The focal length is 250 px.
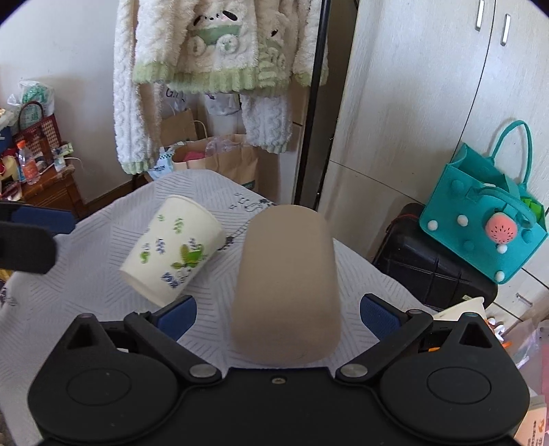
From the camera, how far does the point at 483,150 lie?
46.2 centimetres

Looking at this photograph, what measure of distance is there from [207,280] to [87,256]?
0.481 ft

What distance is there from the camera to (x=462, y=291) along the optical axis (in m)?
0.492

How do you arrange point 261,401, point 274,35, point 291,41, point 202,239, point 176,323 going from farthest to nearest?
point 291,41
point 274,35
point 202,239
point 176,323
point 261,401

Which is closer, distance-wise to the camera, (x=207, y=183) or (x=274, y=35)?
(x=207, y=183)

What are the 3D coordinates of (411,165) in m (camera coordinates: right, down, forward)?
(0.376, -0.206, 0.620)

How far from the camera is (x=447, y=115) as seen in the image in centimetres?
47.8

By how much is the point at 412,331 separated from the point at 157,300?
0.178m

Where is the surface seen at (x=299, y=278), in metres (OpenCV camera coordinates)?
(0.014, 0.024, 0.153)

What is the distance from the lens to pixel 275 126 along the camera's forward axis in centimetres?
80.1

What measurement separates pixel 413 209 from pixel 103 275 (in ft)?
2.259

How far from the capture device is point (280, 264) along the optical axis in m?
0.161

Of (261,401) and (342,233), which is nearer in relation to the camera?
(261,401)

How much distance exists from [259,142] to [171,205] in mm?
722

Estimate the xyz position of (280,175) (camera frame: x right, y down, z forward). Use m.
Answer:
(0.015, -0.278, 1.099)

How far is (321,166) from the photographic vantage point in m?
1.083

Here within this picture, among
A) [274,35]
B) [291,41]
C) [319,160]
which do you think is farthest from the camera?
[319,160]

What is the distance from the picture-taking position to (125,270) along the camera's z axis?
0.165 meters

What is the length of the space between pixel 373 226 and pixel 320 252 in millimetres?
714

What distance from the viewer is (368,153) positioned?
68.3cm

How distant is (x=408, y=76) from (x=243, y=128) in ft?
2.667

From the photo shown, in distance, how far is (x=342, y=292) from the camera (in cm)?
23.0

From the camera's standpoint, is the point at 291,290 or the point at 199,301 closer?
the point at 291,290
